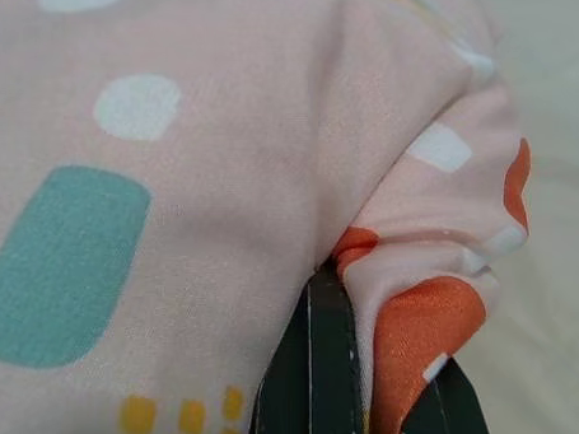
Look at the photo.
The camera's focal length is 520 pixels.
Does the pillow at pixel (421, 293) lie beyond 2.5 in of the camera?
a. No
b. Yes
-> b
What's the distance from my viewpoint to the point at (99, 0)?
a. 11.7 in
b. 4.0 in
c. 6.9 in
d. 2.4 in
-> b
Along the viewing direction, how far away is the point at (304, 360)?
a. 2.8 in
b. 4.7 in
-> a
In this picture, how far from the camera is the point at (521, 210)?
a. 4.4 in
b. 8.4 in
-> a
If you measured straight from the point at (379, 129) to the point at (99, 0) with a ruler, what would you get?
a. 2.4 in
b. 1.2 in
c. 4.8 in
d. 9.7 in
-> a
